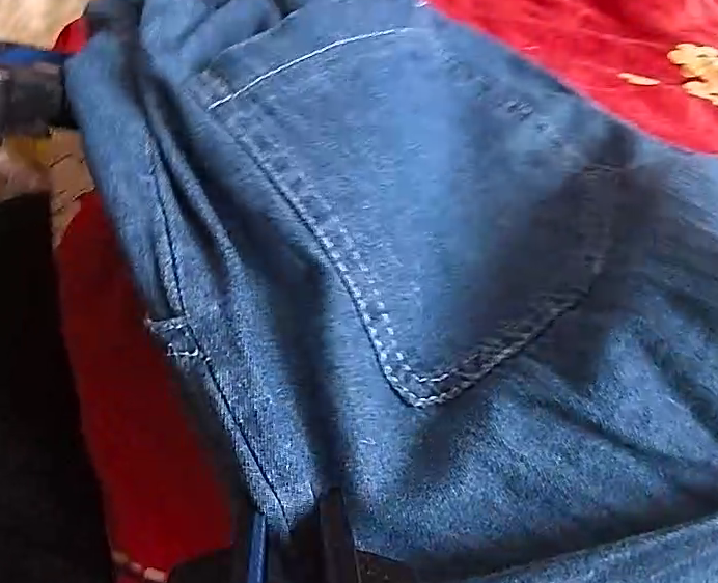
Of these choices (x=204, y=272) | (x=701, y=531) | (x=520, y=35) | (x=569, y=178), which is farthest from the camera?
(x=520, y=35)

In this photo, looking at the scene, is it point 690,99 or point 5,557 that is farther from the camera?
point 690,99

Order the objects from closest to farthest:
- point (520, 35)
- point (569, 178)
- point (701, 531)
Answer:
point (701, 531)
point (569, 178)
point (520, 35)

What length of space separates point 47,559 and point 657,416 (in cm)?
17.2

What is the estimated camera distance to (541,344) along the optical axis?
0.134 m

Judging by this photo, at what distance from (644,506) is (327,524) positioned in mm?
66

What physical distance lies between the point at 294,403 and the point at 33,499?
0.112 m

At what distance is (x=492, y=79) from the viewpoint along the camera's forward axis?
7.77 inches

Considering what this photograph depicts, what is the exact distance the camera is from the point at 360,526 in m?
0.118

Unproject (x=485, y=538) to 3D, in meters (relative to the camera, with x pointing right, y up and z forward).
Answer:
(0.026, -0.049, 0.119)

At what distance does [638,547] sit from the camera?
10.7cm

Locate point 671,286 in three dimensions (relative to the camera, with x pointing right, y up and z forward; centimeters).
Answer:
(6.9, 0.2, 12.9)

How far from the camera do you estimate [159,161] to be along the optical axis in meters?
0.141

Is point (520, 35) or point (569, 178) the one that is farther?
point (520, 35)

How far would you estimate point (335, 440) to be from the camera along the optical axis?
122 millimetres

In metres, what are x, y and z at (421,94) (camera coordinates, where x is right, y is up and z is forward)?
(0.018, 0.054, 0.169)

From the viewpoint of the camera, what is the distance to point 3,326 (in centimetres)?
21.8

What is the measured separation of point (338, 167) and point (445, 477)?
0.233 ft

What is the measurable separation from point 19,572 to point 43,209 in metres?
0.170

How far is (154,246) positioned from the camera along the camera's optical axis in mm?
131

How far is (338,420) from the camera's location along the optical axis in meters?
0.123

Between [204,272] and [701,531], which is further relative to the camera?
[204,272]

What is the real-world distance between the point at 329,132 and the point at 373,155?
0.012 m
